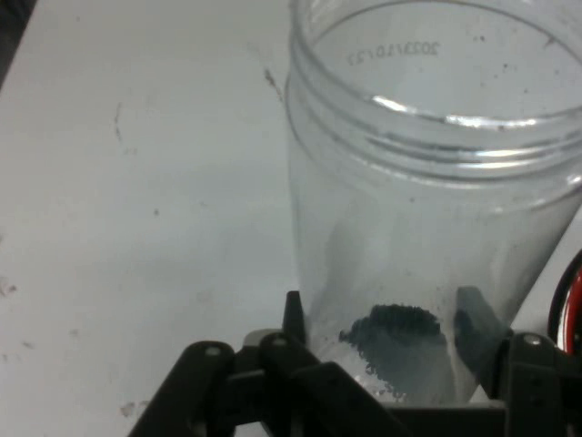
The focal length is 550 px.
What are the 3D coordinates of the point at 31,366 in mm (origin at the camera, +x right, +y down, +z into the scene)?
(-140, 80, 300)

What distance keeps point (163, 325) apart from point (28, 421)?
80 millimetres

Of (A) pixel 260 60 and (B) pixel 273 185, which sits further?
(A) pixel 260 60

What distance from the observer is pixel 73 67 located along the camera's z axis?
444 mm

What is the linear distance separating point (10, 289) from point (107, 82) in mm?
179

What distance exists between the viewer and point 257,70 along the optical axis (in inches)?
16.50

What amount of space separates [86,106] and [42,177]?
6.9cm

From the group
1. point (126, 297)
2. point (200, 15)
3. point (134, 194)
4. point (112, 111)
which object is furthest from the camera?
point (200, 15)

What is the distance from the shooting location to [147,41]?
45.3 cm

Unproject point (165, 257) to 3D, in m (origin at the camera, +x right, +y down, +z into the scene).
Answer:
(-0.076, 0.024, 0.331)

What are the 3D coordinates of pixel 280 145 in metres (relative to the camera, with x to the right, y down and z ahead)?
(-0.007, -0.049, 0.373)

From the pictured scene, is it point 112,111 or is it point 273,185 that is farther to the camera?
point 112,111

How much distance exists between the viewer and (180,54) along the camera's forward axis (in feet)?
1.44

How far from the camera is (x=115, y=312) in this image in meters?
0.31

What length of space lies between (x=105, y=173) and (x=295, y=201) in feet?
0.44

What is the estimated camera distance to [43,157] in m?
0.39

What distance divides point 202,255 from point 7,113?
211mm

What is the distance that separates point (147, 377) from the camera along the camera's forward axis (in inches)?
11.38

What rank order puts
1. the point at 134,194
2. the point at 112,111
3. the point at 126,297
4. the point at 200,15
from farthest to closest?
the point at 200,15
the point at 112,111
the point at 134,194
the point at 126,297

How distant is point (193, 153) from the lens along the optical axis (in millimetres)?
377

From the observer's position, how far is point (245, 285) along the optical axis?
314 mm

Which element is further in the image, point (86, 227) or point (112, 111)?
point (112, 111)

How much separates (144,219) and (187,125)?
83 millimetres
